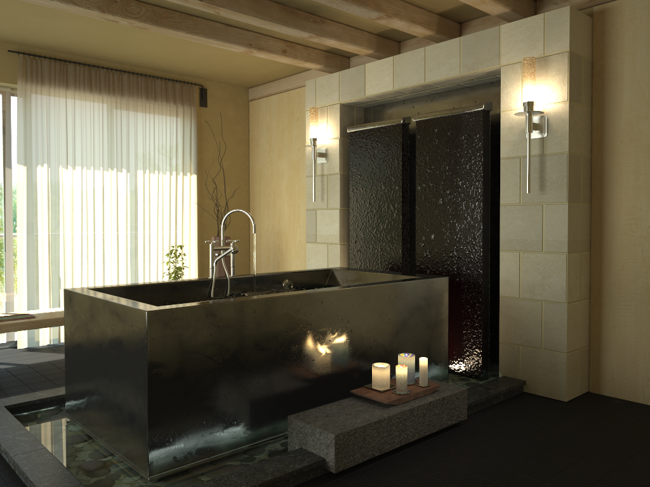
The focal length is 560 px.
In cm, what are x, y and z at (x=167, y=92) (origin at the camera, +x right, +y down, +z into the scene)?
(-162, -147, 579)

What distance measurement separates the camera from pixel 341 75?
4.89 m

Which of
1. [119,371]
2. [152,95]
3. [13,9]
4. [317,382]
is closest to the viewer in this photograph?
[119,371]

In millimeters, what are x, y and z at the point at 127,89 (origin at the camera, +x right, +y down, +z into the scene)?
(-1927, -1417, 5485)

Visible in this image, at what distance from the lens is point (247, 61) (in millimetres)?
5395

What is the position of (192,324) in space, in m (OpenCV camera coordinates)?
(-0.59, 0.40, 2.50)

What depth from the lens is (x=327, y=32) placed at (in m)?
4.26

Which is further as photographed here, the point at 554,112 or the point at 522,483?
the point at 554,112

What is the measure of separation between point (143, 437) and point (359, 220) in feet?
9.15

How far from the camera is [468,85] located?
14.0 ft

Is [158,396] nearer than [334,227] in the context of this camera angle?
Yes

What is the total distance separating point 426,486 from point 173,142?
14.7 feet

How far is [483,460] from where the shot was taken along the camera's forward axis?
2.64 metres

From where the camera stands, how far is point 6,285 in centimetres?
499

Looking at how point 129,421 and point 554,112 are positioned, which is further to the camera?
point 554,112

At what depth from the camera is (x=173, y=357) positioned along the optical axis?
2.44 meters

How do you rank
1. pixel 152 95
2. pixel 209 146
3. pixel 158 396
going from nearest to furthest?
1. pixel 158 396
2. pixel 152 95
3. pixel 209 146

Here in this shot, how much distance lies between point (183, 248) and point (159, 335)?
3.62 metres

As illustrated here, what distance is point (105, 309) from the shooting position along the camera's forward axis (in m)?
2.69

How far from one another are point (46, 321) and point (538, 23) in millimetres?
4005

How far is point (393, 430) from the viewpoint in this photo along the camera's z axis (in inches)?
106

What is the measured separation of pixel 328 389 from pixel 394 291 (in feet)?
2.40

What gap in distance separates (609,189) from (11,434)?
12.0 ft
